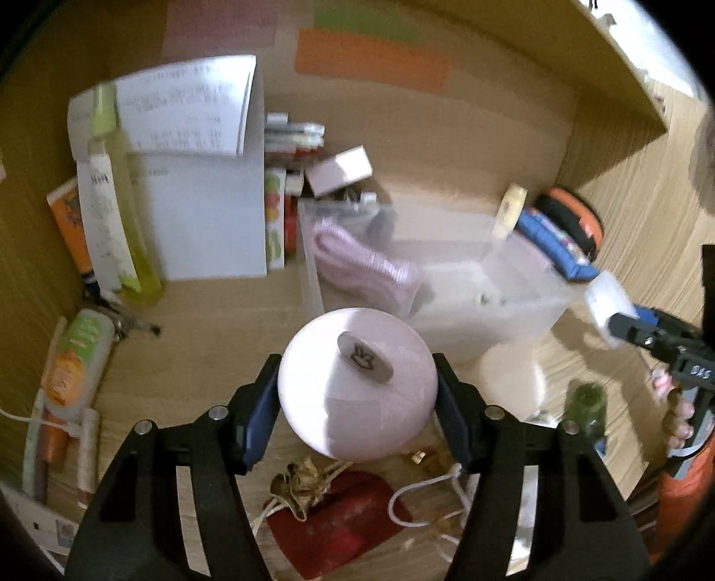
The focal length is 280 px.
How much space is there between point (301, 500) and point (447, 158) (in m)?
0.442

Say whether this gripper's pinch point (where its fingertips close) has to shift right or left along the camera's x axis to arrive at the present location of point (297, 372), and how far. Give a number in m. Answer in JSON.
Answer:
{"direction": "left", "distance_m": 0.020}

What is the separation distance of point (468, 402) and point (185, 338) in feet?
0.736

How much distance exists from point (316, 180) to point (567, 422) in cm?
29.8

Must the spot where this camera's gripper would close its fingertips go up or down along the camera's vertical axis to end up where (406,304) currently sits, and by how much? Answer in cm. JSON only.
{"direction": "up", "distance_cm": 2.2}

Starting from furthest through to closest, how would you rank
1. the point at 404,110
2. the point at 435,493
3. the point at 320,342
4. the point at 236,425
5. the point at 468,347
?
the point at 404,110
the point at 468,347
the point at 435,493
the point at 320,342
the point at 236,425

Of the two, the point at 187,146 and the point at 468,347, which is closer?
the point at 187,146

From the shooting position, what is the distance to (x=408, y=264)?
213 mm

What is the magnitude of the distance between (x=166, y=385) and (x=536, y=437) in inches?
9.12

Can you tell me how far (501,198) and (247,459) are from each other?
534 mm

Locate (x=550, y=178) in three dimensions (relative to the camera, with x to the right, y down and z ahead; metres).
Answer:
(0.398, -0.229, 0.429)

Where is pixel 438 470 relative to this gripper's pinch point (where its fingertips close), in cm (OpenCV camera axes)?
(5.4, 8.6, 1.7)

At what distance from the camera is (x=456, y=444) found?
71 mm

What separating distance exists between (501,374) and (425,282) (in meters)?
0.179

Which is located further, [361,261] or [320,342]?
[361,261]

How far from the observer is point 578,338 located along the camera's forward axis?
27.3cm

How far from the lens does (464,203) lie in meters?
0.436

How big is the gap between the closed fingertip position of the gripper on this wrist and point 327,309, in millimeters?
130

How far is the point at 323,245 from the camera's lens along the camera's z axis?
237 mm

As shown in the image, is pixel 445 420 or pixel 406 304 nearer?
pixel 445 420

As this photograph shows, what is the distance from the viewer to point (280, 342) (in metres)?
0.222

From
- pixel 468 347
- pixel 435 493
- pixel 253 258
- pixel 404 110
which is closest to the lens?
pixel 435 493

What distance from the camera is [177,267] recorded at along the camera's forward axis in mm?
247

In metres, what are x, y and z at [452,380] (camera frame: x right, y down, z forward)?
(0.034, 0.033, 0.091)

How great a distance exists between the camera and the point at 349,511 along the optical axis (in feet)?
0.379

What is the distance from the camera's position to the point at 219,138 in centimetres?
14.7

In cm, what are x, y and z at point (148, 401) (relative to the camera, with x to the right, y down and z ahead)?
(-15.9, 8.6, 15.2)
